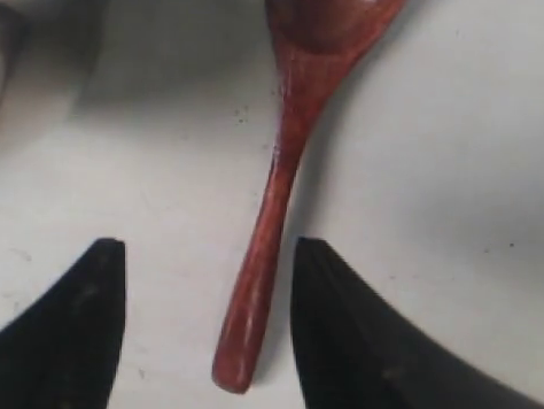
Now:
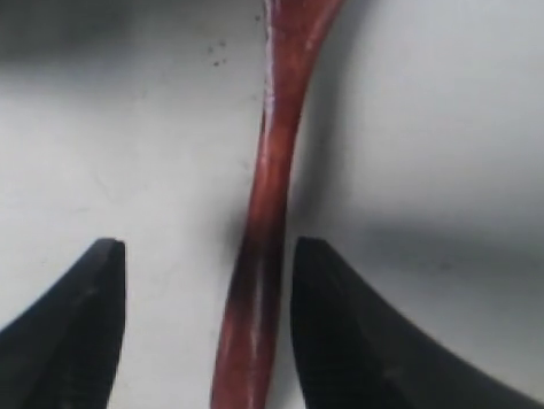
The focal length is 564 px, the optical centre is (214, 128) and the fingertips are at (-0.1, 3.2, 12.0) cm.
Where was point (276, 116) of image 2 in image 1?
[281, 165]
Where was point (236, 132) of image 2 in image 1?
[250, 171]
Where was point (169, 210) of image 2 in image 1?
[195, 224]
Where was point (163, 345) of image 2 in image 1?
[179, 323]
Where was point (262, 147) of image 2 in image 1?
[269, 185]
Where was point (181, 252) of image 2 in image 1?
[201, 255]
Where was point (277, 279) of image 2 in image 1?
[271, 279]
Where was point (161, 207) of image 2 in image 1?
[189, 221]
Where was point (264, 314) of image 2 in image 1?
[260, 303]
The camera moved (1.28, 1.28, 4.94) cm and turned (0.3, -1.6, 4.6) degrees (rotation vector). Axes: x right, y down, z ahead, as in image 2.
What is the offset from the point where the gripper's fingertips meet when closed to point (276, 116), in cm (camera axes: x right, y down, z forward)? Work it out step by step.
Match in image 1: (281, 165)
Lens distortion: small
Without the rotation = (281, 165) rotated by (-0.3, 1.6, -4.6) degrees = (300, 162)
Disparity in y = 162 - 116 = 46 px
Pixels from centre = 162 - 128 = 34 px
Depth = (focal length * move down - pixels from centre * move ahead) / disparity = (564 * 1.28 - 34 * 4.94) / 46 = (721.92 - 167.96) / 46 = 553.96 / 46 = 12.0 cm
Right of the camera = (x - centre x) * depth / focal length = (276 - 214) * 12.0 / 564 = 1.3 cm
Down from the camera = (y - centre y) * depth / focal length = (116 - 128) * 12.0 / 564 = -0.3 cm
Offset = (right, down, depth) - fingertips = (1.3, -0.3, 12.0) - (-0.1, 3.2, 12.0) = (1.4, -3.5, 0.0) cm
If I closed now, would that point be between the fingertips? no
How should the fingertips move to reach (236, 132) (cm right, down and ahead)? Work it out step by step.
Match in image 1: (250, 171)
Lens distortion: small
Without the rotation = (250, 171) rotated by (-0.3, 1.6, -4.6) degrees = (269, 170)
Disparity in y = 170 - 132 = 38 px
Pixels from centre = 170 - 128 = 42 px
Depth = (focal length * move down - pixels from centre * move ahead) / disparity = (564 * 1.28 - 42 * 4.94) / 38 = (721.92 - 207.48) / 38 = 514.44 / 38 = 13.5 cm
Right of the camera = (x - centre x) * depth / focal length = (236 - 214) * 13.5 / 564 = 0.5 cm
Down from the camera = (y - centre y) * depth / focal length = (132 - 128) * 13.5 / 564 = 0.1 cm
Offset = (right, down, depth) - fingertips = (0.5, 0.1, 13.5) - (-0.1, 3.2, 12.0) = (0.6, -3.1, 1.5) cm
If I closed now, would that point be between the fingertips? no
